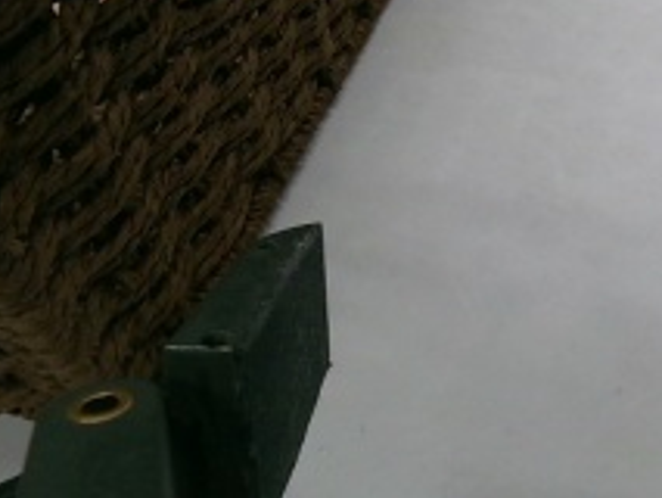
### Which would the camera see as farther away: the bare white table at (610, 88) or the spot at pixel (604, 424)?
The bare white table at (610, 88)

### Looking at this photo, what's the depth of the spot at pixel (393, 427)? Round it.
16 centimeters

### Tell me how far it is between the spot at pixel (119, 213) and the bare white table at (610, 88). Round it.
17 centimeters

### Please tell me the depth of the spot at pixel (526, 291) as seen from the camera. Round it.
18 centimeters

### Report the depth value at the spot at pixel (473, 194). Round it.
20 centimeters

### How far back from the lens is the spot at pixel (573, 219)? Round it.
19 centimeters

### Work out whether the spot at pixel (262, 266) or the spot at pixel (119, 213) is the more distant one.
The spot at pixel (119, 213)

